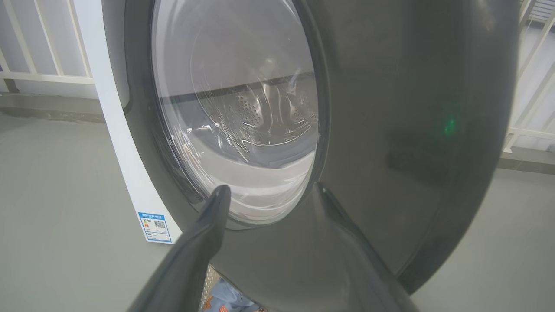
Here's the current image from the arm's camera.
[INFO] the point at (109, 168) z-depth: 887 millimetres.
[INFO] the white railing near (43, 77) z-depth: 1127 millimetres.
[INFO] the point at (142, 190) z-depth: 484 millimetres.
[INFO] the point at (144, 196) z-depth: 495 millimetres.
[INFO] the point at (86, 297) z-depth: 469 millimetres.
